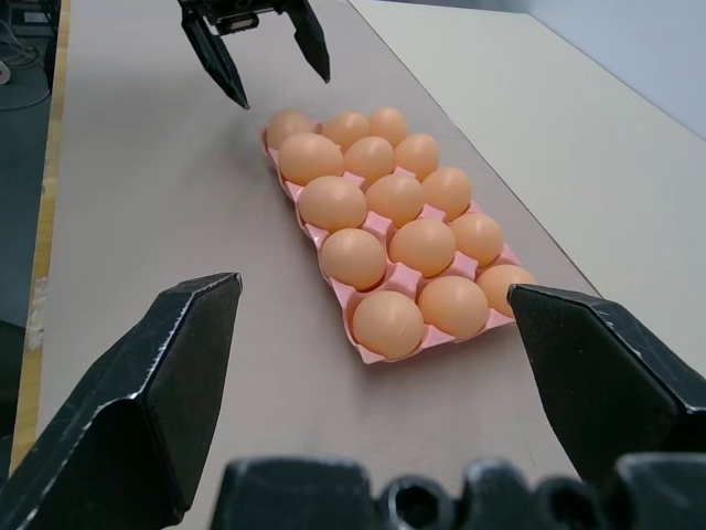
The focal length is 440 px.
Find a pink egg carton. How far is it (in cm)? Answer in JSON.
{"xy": [400, 278], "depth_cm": 26.6}
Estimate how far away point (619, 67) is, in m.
0.633
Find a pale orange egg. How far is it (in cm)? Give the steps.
Location: (310, 157)
Edges: (278, 165), (338, 149)
Span in the image = sqrt((338 - 278)^2 + (165 - 149)^2) = 62 px
Real span: about 4.5 cm
Distance = focal length * real span / span in the image = 440 * 4.5 / 62 = 31.9 cm
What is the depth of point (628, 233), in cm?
39.8
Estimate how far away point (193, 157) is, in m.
0.358
